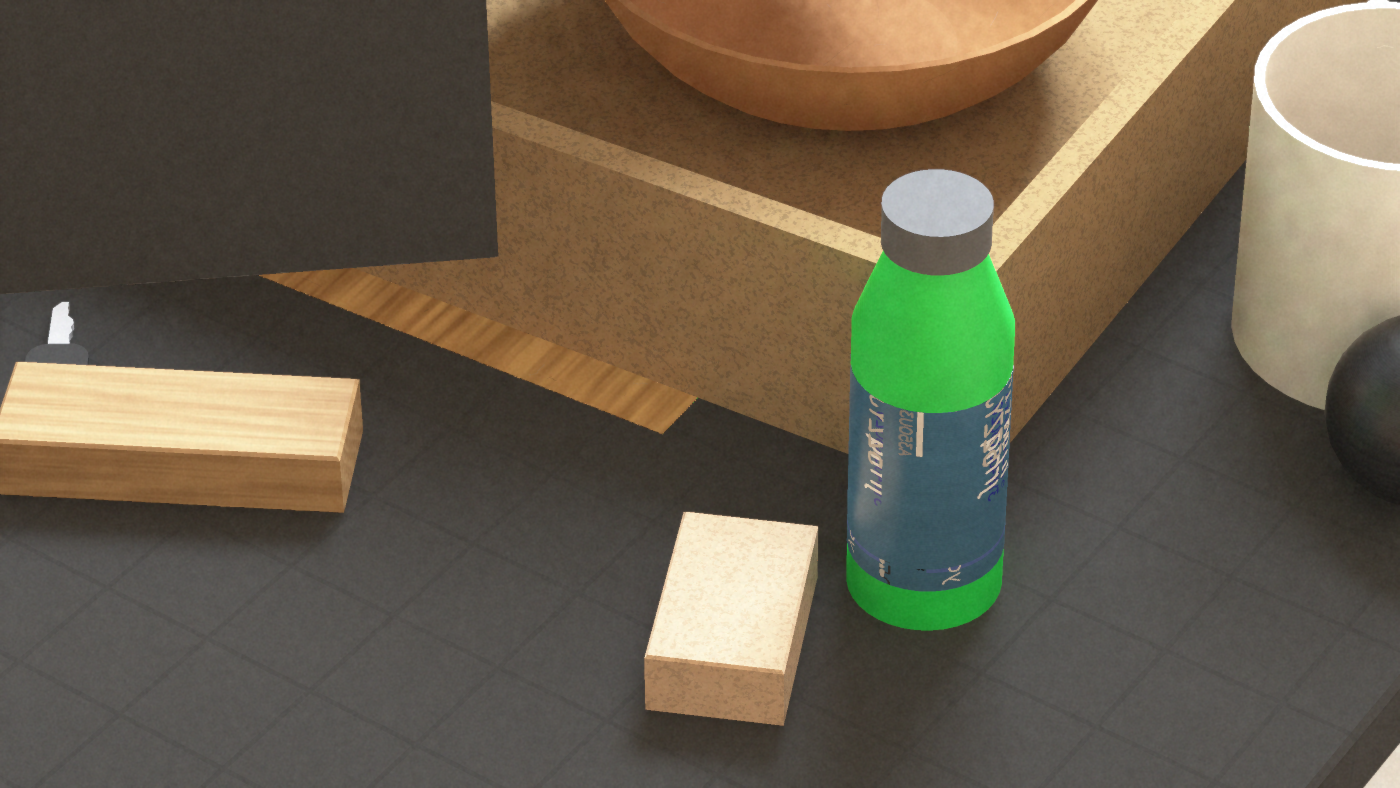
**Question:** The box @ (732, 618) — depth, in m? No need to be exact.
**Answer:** The estimated depth of the box @ (732, 618) from the camera is 1.2 meters.

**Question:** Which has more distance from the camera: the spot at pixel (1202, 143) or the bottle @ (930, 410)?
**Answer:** Of the bottle @ (930, 410) and the spot at pixel (1202, 143), the one farther from the camera is the spot at pixel (1202, 143).

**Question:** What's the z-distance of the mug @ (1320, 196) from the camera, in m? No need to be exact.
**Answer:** The mug @ (1320, 196) has a depth from the camera of 1.2 meters.

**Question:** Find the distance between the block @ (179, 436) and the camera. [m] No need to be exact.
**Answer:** By my estimate, the block @ (179, 436) is 1.2 meters from the camera.

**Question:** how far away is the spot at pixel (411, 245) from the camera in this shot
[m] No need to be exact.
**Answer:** The spot at pixel (411, 245) is at a depth of 1.1 meters.

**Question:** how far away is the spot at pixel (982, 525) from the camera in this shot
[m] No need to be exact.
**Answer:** The spot at pixel (982, 525) is at a depth of 1.2 meters.

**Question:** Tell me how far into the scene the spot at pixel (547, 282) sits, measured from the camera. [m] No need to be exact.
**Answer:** Seen from the camera, the spot at pixel (547, 282) lies at a depth of 1.3 meters.

